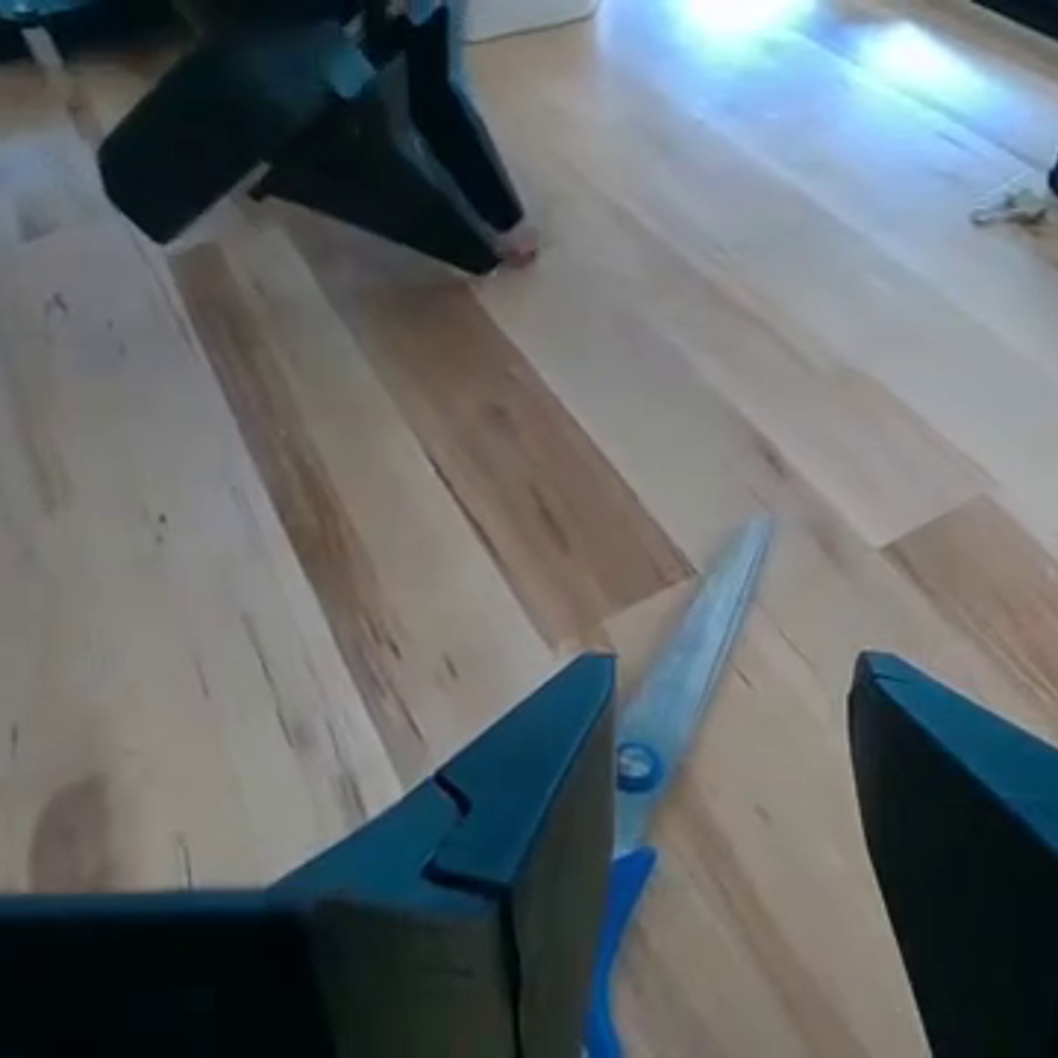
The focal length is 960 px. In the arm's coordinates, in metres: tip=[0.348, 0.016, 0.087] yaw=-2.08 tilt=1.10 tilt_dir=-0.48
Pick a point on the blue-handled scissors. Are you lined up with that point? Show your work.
Blue-handled scissors: pixel (668, 706)
Spot straight below the gripper: (740, 980)
Gap right in the image ≈ -0.014 m
Gap up in the image ≈ 0.058 m
Image right, in the arm's axes = (cos(yaw), sin(yaw)) = (cos(-2.08), sin(-2.08)) = (-0.487, -0.873)
Image up, in the arm's axes = (-sin(yaw), cos(yaw)) = (0.873, -0.487)
Move = gap right × image right + gap up × image up = -0.014 × (-0.487, -0.873) + 0.058 × (0.873, -0.487) = (0.057, -0.016) m
New position = tip + move = (0.348, 0.016) + (0.057, -0.016) = (0.405, 0.000) m
Distance to move = √(0.057² + (-0.016)²) = 0.059 m
Lined up (within 0.02 m)? 0.059 ≥ 0.02, so no
